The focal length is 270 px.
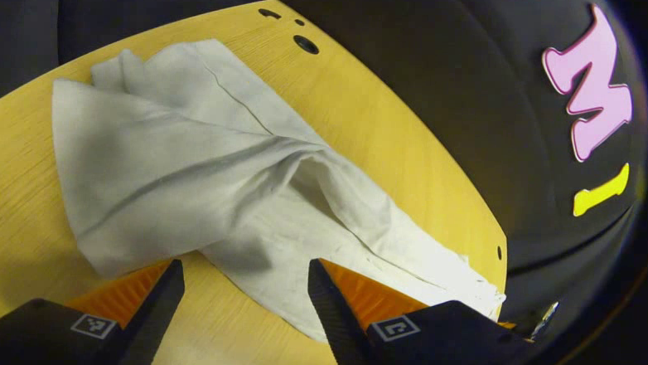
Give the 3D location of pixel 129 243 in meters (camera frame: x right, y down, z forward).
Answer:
(-0.112, 0.047, 0.125)

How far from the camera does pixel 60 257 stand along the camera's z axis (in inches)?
3.75

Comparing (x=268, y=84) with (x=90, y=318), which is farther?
(x=268, y=84)

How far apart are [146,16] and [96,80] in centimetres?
43.3

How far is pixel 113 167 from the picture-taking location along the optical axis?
0.434 feet

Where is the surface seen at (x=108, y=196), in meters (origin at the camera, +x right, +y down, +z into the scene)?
(-0.131, 0.015, 0.126)

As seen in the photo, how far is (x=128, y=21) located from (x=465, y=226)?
90.2cm

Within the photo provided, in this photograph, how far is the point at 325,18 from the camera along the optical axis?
19.73 inches

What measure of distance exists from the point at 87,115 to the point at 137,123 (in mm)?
40

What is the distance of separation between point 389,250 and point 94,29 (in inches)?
28.06

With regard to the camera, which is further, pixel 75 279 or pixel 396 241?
pixel 396 241

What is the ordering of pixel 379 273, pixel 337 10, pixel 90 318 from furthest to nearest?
1. pixel 337 10
2. pixel 379 273
3. pixel 90 318

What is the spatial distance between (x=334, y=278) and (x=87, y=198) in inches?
6.16

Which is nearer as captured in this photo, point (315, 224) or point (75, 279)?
point (75, 279)

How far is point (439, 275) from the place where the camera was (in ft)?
1.15

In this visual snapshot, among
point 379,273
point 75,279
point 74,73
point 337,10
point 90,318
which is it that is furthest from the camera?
point 337,10

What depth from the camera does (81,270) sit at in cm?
10.3

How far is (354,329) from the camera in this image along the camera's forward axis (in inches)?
3.45

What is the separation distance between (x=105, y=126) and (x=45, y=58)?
18.62 inches

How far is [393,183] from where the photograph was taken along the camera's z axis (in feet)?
1.23

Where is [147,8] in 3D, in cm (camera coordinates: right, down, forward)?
(-35.5, -42.4, 35.4)

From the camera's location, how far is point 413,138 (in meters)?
0.52

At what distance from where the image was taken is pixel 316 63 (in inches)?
16.03
